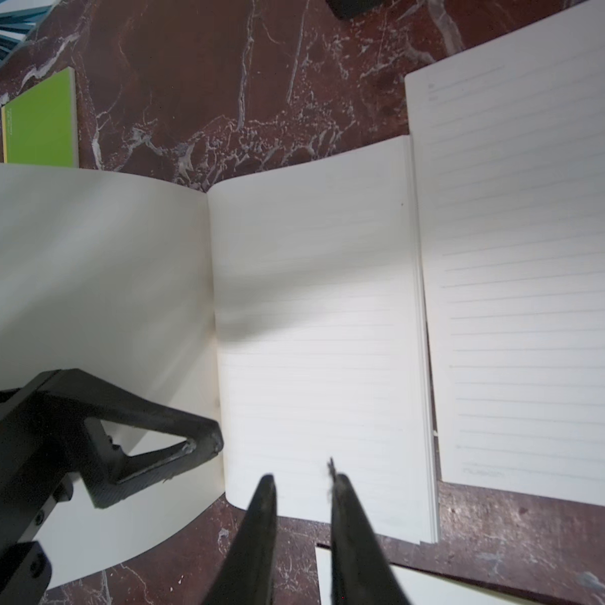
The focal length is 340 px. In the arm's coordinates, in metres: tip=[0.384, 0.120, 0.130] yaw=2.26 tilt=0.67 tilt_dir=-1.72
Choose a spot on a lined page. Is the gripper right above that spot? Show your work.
Lined page: at (603, 135)
Going straight down, the gripper lands at: (397, 394)
Error right in the image: about 0.092 m
Error up in the image: about 0.119 m
Image right, in the arm's axes = (cos(yaw), sin(yaw)) = (cos(2.26), sin(2.26)) = (-0.636, 0.772)
Image up, in the arm's axes = (-sin(yaw), cos(yaw)) = (-0.772, -0.636)
Move = error right * image right + error up * image up = 0.092 * (-0.636, 0.772) + 0.119 * (-0.772, -0.636) = (-0.150, -0.005) m
Goal = tip + move = (0.384, 0.120) + (-0.150, -0.005) = (0.234, 0.115) m
Length of the move = sqrt((-0.150)^2 + (-0.005)^2) = 0.150 m
Lined up (within 0.02 m)? 0.150 >= 0.02, so no
